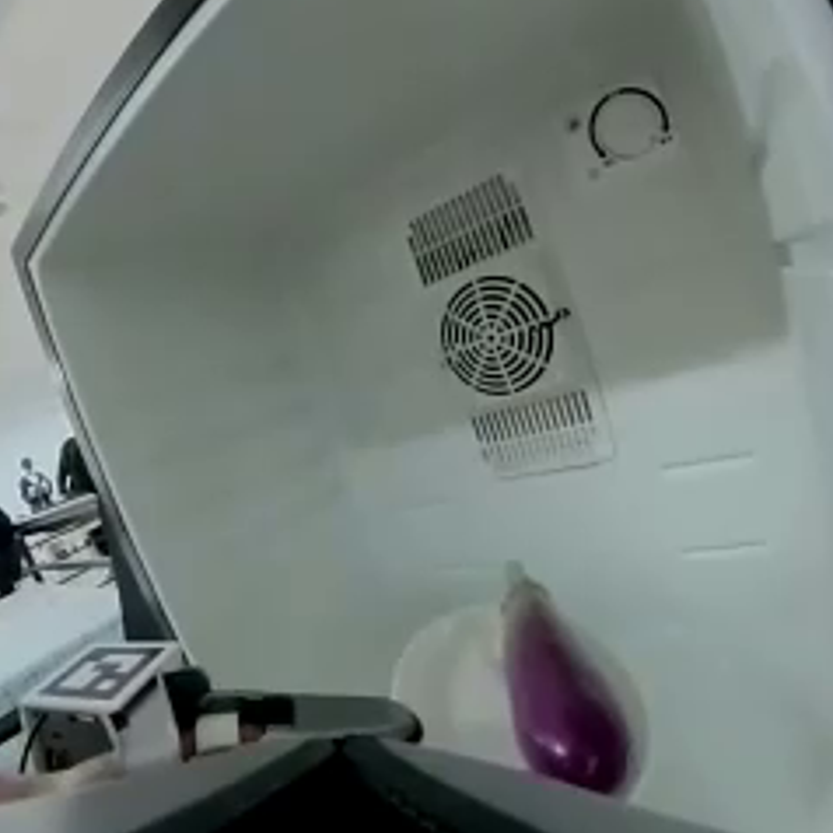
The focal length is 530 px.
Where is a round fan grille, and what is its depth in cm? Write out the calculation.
Pixel: (498, 327)
Edge pixels: (502, 278), (502, 393)
Size in pixels = 393 - 278 = 115 px
True size: about 8.2 cm
Depth = focal length * true size / size in pixels = 530 * 8.2 / 115 = 37.8 cm
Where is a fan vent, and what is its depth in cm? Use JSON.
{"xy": [474, 225], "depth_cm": 33.8}
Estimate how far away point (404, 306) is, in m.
0.396
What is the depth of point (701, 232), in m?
0.254
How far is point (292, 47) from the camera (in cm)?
18.7
